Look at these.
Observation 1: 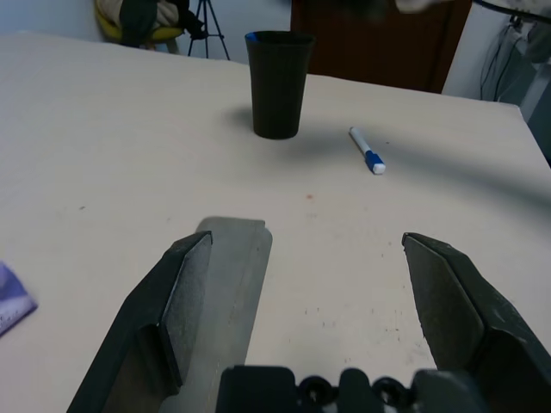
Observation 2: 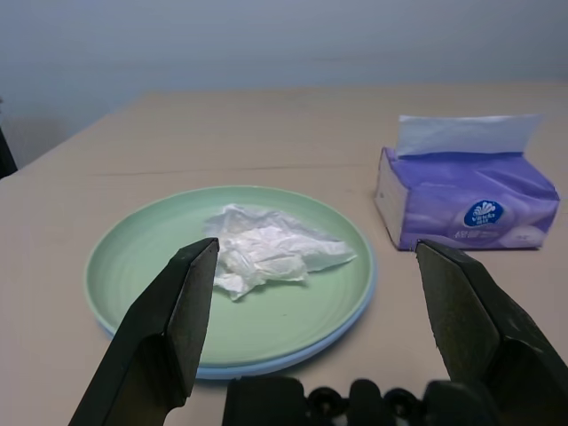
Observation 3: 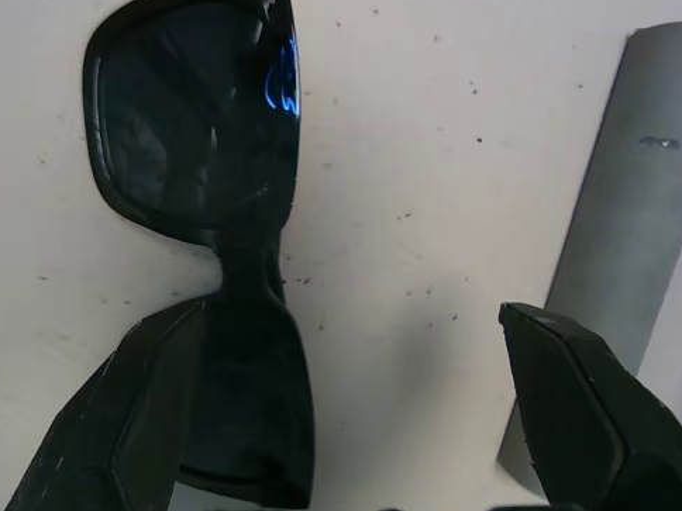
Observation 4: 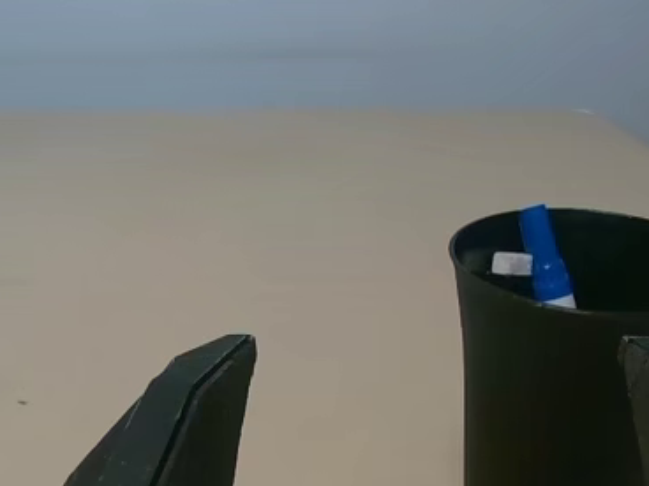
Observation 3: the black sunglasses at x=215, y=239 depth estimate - 143 mm.
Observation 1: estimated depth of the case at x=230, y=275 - 214 mm.
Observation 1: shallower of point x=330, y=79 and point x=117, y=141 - Point x=117, y=141.
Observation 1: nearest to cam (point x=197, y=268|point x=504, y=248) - Point x=197, y=268.
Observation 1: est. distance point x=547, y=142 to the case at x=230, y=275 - 1618 mm.
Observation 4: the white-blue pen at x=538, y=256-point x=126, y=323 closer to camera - The white-blue pen at x=538, y=256.
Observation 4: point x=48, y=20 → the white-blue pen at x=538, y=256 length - 1381 mm.
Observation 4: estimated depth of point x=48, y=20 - 1400 mm.
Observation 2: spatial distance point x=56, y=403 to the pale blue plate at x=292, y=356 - 126 mm.
